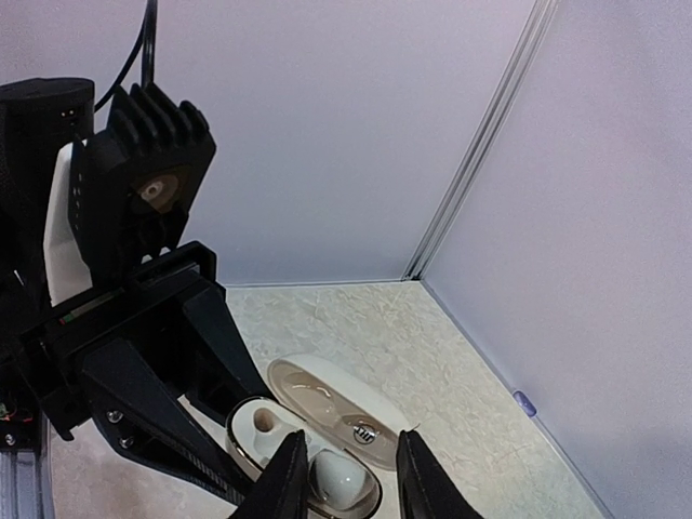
Along the viewing direction, how far away is the spot at pixel column 400, row 307? -> 71.6 centimeters
what is distance of the spot at pixel column 293, row 454 to the camera -> 7.8 centimeters
Tell me how far into the scene the spot at pixel column 494, row 309 sits, measured from the camera. -> 68.9 centimeters
What distance separates the spot at pixel column 505, row 310 from the camera? -> 66.9 centimeters
Tell me how far into the scene the spot at pixel column 383, row 136 sits, measured from the camera. -> 60.3 centimeters
Camera-to-spot at pixel column 230, row 426 range? -> 9.9 centimeters
please estimate depth for the spot at pixel column 492, row 266 -> 69.6 centimeters
